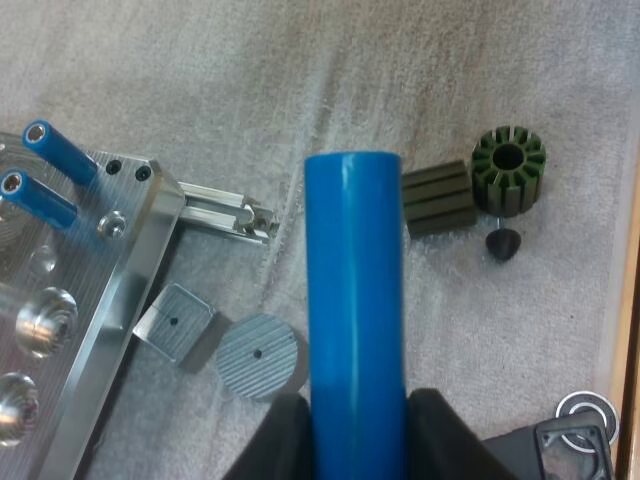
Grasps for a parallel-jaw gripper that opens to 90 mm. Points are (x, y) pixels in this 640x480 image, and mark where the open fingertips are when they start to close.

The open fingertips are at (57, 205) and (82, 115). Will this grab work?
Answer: No

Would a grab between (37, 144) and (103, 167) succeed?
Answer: Yes

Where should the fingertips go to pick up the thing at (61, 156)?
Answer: [[69, 186], [72, 132]]

